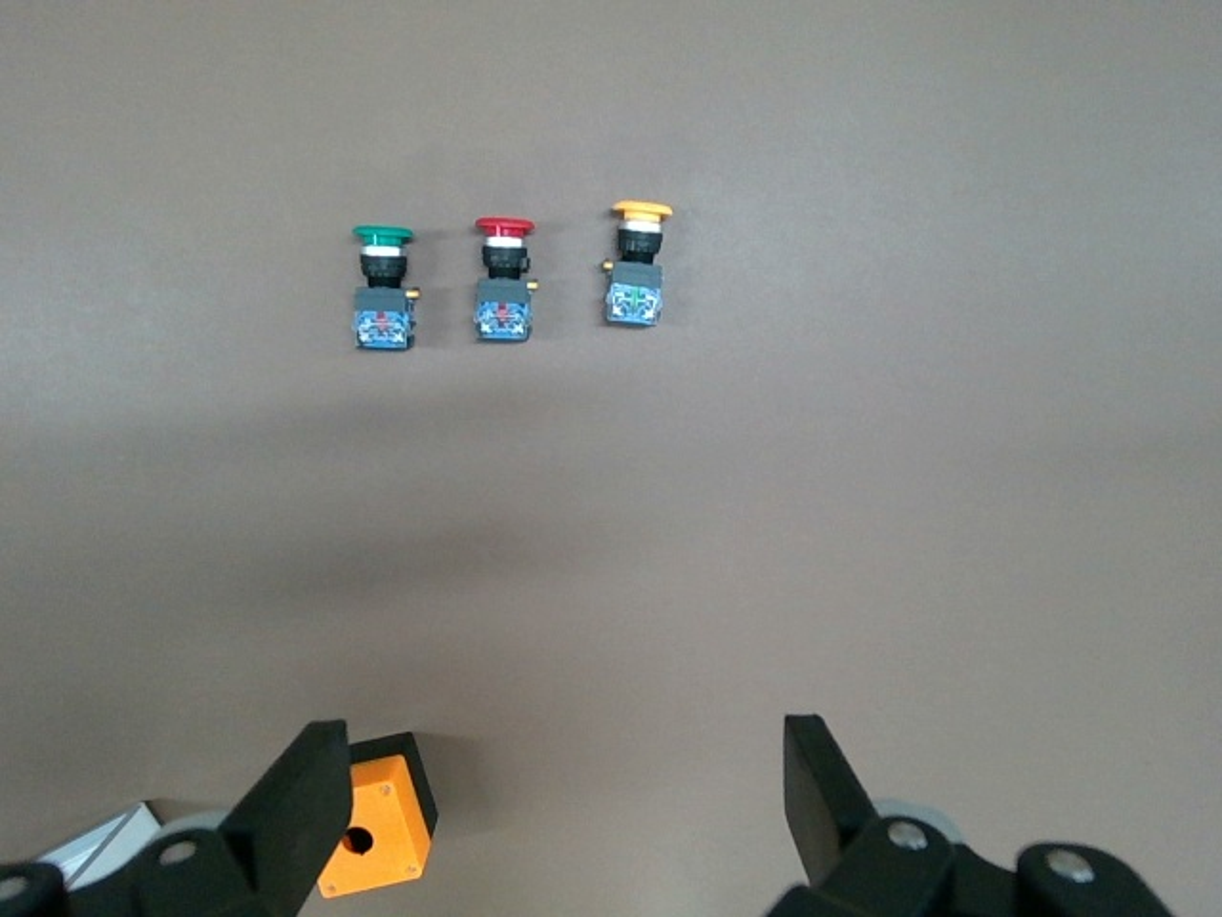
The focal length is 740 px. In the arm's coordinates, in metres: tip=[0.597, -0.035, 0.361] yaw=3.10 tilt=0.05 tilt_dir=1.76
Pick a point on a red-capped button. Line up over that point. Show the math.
Red-capped button: pixel (516, 228)
Spot straight below the gripper: (588, 459)
Gap right in the picture ≈ -0.043 m
Gap up in the picture ≈ 0.153 m
Picture right, in the arm's axes = (cos(yaw), sin(yaw)) = (cos(3.10), sin(3.10)) = (-0.999, 0.042)
Picture up, in the arm's axes = (-sin(yaw), cos(yaw)) = (-0.042, -0.999)
Move = gap right × picture right + gap up × picture up = -0.043 × (-0.999, 0.042) + 0.153 × (-0.042, -0.999) = (0.037, -0.155) m
Goal = tip + move = (0.597, -0.035) + (0.037, -0.155) = (0.634, -0.190) m
Distance to move = √(0.037² + (-0.155)²) = 0.159 m
Lined up to begin with (within 0.02 m)? 0.159 ≥ 0.02, so no
